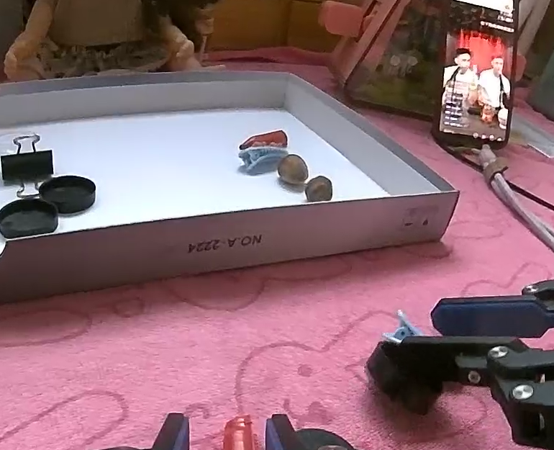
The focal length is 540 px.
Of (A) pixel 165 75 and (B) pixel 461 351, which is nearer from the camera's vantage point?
(B) pixel 461 351

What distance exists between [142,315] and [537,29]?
80.3 cm

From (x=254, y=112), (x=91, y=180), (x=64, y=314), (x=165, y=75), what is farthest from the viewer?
(x=254, y=112)

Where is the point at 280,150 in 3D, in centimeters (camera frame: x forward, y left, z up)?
(37.7, -0.3, 5.3)

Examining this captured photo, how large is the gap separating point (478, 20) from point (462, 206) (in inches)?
8.28

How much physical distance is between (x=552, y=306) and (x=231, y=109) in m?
0.333

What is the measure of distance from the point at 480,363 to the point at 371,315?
79mm

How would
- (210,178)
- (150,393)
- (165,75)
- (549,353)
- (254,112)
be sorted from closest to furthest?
(549,353), (150,393), (210,178), (165,75), (254,112)

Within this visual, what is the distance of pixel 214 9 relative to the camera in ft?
1.978

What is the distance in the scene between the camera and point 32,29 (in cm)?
45.3

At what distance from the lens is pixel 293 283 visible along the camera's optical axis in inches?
10.59

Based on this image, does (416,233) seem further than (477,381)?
Yes

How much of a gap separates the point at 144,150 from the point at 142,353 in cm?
20.0

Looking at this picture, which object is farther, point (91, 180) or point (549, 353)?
point (91, 180)

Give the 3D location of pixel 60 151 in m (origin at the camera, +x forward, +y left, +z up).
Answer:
(0.355, 0.151, 0.055)

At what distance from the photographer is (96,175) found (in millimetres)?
331

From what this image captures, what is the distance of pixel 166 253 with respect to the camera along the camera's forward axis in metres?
0.242

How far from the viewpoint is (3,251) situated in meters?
0.203

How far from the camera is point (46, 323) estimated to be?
214mm

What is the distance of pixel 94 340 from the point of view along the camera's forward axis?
0.212m

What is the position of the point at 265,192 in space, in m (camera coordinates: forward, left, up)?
(0.347, 0.007, 0.021)

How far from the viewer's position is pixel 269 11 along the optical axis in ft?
2.100

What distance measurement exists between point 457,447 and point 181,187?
0.224 meters
